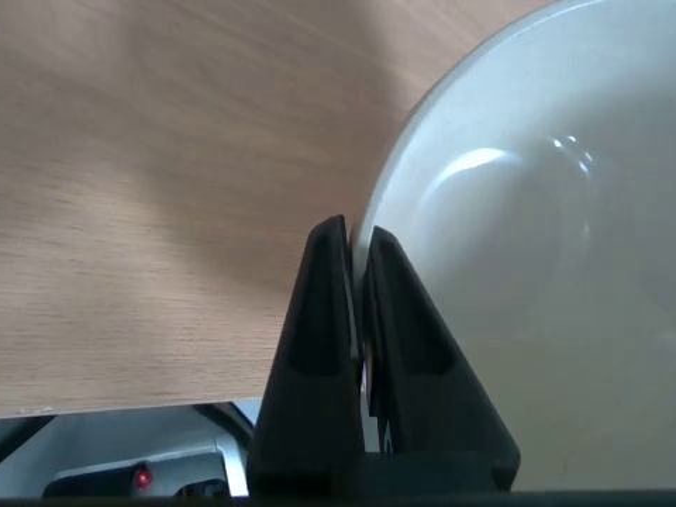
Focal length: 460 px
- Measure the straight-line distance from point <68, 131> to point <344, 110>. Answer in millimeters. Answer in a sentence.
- The 3D distance between point <68, 131> and point <344, 110> comes to 99 millimeters.
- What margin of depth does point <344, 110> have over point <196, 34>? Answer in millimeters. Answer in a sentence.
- The depth of point <344, 110> exceeds that of point <196, 34> by 39 millimeters.
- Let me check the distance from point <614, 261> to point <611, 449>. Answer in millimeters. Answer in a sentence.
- The estimated distance from point <611, 449> to point <614, 261> is 74 millimeters.
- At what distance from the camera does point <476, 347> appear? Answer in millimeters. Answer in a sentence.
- Point <476, 347> appears at a camera distance of 187 millimeters.
